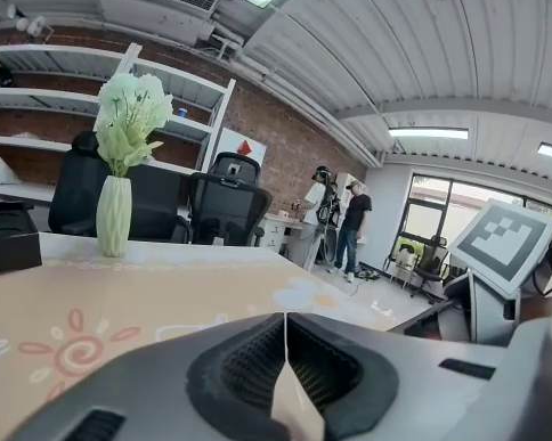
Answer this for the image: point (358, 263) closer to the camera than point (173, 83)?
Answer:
no
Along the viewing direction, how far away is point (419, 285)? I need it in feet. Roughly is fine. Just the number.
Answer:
9
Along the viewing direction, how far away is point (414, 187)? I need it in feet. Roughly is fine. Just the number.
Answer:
11
